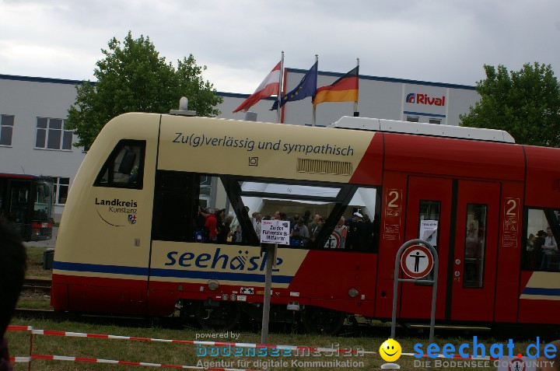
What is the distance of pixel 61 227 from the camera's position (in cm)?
993

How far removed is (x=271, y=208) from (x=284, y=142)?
117cm

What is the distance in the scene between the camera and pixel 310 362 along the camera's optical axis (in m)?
7.70

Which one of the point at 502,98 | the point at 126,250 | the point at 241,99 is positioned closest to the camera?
the point at 126,250

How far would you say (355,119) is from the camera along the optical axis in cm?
1116

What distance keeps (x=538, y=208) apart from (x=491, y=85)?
1521cm

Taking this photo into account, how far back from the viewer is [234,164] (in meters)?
10.2

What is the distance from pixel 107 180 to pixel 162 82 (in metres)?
20.3

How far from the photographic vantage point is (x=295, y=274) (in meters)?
10.1

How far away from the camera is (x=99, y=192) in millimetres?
9898

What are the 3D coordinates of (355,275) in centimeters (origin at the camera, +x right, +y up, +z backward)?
(128, -153, -1030)

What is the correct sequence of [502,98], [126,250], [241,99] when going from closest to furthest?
[126,250]
[502,98]
[241,99]

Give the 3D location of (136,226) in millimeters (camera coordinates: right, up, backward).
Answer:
(-2347, -674, -9914)

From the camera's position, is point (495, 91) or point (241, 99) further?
point (241, 99)

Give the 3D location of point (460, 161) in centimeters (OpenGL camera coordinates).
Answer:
(320, 43, -1073)

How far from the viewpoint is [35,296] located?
12.9 meters

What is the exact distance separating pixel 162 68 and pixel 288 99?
12693 millimetres

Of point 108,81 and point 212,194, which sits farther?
point 108,81

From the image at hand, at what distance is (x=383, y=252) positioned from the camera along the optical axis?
1039cm

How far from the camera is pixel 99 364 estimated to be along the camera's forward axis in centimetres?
720

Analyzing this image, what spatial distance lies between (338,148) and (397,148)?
1.05 m

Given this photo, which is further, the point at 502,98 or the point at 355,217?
the point at 502,98

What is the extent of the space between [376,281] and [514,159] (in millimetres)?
3367
